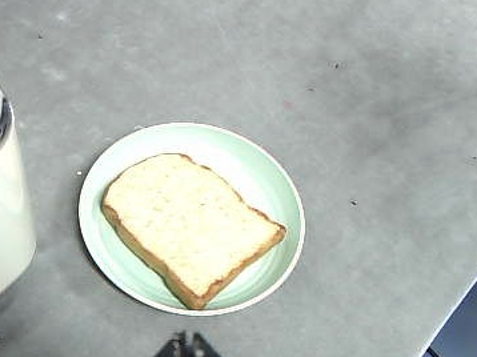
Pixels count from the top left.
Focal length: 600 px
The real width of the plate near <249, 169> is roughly 19.5 cm.
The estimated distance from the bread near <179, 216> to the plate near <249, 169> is 8.5 cm.
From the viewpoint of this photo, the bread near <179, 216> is 54.2 cm away.
